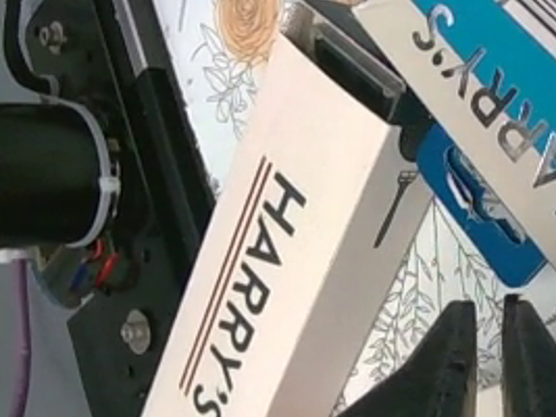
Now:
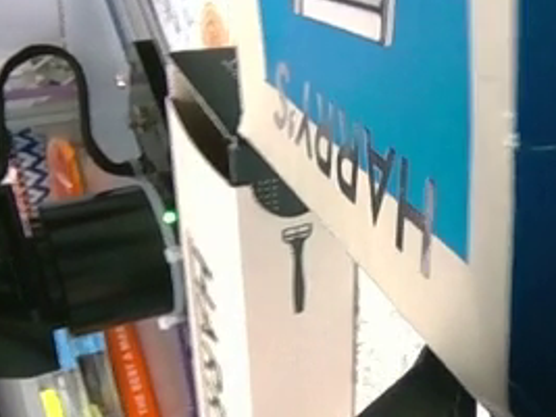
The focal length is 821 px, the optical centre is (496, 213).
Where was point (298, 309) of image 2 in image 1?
[375, 246]
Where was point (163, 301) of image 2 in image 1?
[80, 227]
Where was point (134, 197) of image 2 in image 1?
[64, 115]
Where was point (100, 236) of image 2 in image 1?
[36, 150]
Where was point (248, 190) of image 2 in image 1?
[395, 141]
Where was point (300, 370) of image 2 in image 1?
[349, 307]
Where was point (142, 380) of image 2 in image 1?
out of view
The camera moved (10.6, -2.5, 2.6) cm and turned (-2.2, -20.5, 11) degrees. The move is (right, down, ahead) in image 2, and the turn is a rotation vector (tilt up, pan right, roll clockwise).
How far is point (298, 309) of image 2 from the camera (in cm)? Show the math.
Same point in image 1: (375, 246)
Lens distortion: small
With the camera's turn undone = (375, 246) rotated by (2.2, 20.5, -11) degrees = (676, 209)
Disparity in x = 676 - 298 = 378 px
Pixels from centre = 676 - 496 = 180 px
Depth = (focal length · move right - pixels from centre · move ahead) / disparity = (821 · 10.6 - 180 · 2.6) / 378 = (8702.6 - 468) / 378 = 8234.6 / 378 = 21.8 cm
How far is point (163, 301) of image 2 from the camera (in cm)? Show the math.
Same point in image 1: (80, 227)
Lens distortion: small
With the camera's turn undone = (80, 227) rotated by (2.2, 20.5, -11) degrees = (409, 240)
Disparity in x = 409 - 163 = 246 px
Pixels from centre = 409 - 496 = -87 px
Depth = (focal length · move right - pixels from centre · move ahead) / disparity = (821 · 10.6 - (-87) · 2.6) / 246 = (8702.6 - (-226.2)) / 246 = 8928.8 / 246 = 36.3 cm
